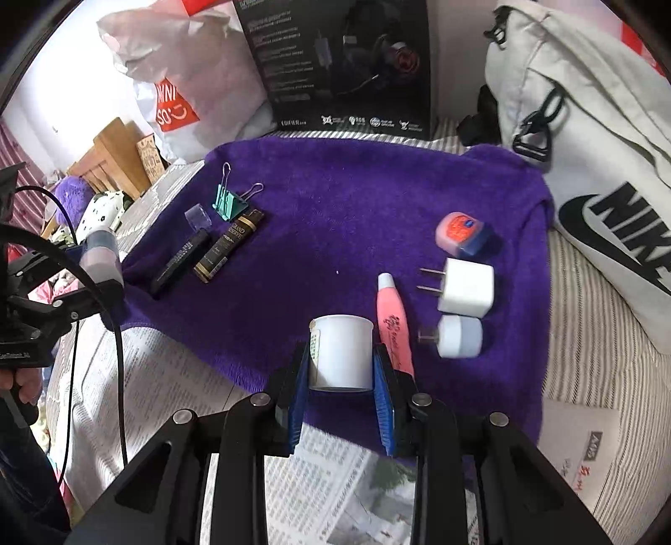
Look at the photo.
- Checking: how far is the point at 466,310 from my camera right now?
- 0.133 metres
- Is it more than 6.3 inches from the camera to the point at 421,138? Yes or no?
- yes
